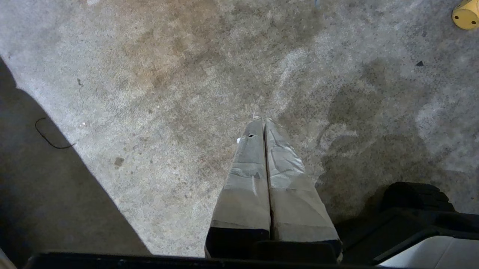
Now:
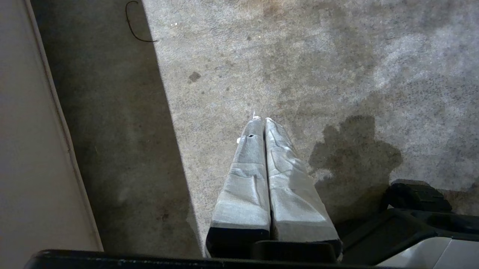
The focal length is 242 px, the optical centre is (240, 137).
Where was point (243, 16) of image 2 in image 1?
[137, 95]
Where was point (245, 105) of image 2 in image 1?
[172, 170]
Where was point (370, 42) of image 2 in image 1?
[258, 72]
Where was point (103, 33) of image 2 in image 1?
[28, 154]
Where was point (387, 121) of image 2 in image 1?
[305, 135]
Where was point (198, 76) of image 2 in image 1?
[122, 160]
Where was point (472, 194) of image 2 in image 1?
[415, 170]
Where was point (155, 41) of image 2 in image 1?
[73, 144]
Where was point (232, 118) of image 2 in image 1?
[166, 185]
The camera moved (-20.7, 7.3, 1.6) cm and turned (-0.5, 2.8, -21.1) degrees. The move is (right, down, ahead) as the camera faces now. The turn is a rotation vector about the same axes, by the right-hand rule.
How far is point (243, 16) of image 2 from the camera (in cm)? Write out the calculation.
Match in image 1: (137, 95)
Lens distortion: small
Corrected for the turn = (137, 95) rotated by (0.5, -2.8, 21.1) degrees = (146, 55)
Disparity in x = 146 − 243 = -97 px
Pixels from centre = 146 − 240 = -94 px
Depth = (focal length × move right − pixels from centre × move ahead) / disparity = (242 × (-20.7) − (-94) × 1.6) / (-97) = (-5009.4 − (-150.4)) / (-97) = -4859 / (-97) = 50.1 cm
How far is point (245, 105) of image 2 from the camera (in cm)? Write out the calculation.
Match in image 1: (172, 170)
Lens distortion: small
Corrected for the turn = (172, 170) rotated by (0.5, -2.8, 21.1) degrees = (152, 139)
Disparity in x = 152 − 245 = -93 px
Pixels from centre = 152 − 240 = -88 px
Depth = (focal length × move right − pixels from centre × move ahead) / disparity = (242 × (-20.7) − (-88) × 1.6) / (-93) = (-5009.4 − (-140.8)) / (-93) = -4868.6 / (-93) = 52.4 cm
